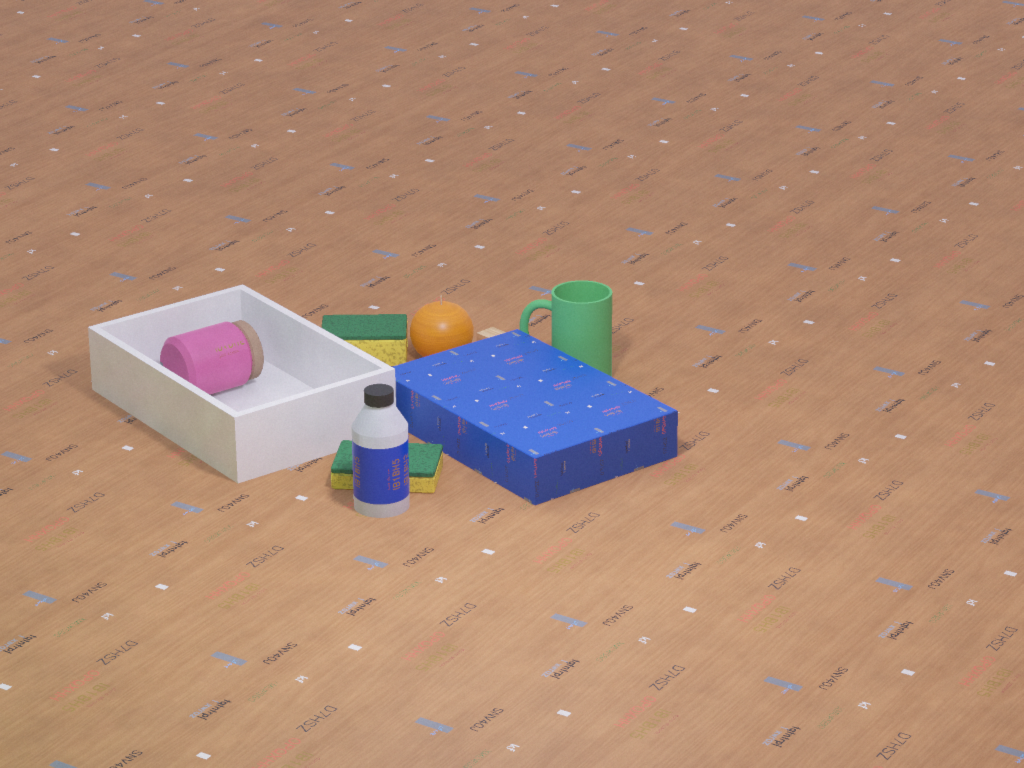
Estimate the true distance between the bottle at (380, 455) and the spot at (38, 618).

0.38 m

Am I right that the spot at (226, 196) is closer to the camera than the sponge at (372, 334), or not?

No

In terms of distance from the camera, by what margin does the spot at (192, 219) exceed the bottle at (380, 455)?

0.80 m

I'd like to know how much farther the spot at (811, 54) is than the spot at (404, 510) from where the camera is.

1.36 m

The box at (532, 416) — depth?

3.13 m

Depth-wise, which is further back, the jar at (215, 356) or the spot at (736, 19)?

The spot at (736, 19)

